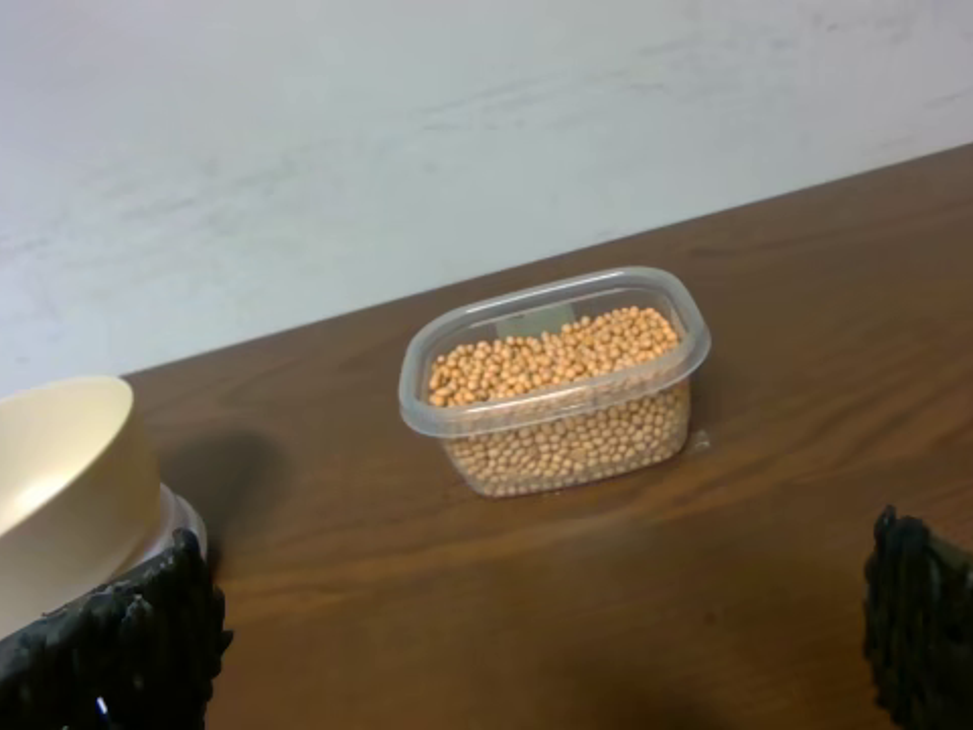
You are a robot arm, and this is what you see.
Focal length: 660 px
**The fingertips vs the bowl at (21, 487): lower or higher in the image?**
lower

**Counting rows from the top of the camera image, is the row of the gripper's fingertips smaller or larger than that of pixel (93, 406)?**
larger

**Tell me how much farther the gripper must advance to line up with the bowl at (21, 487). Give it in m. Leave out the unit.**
0.25

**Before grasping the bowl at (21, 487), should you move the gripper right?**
no

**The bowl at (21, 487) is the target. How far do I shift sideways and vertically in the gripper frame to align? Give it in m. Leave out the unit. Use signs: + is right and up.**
-0.30, -0.16

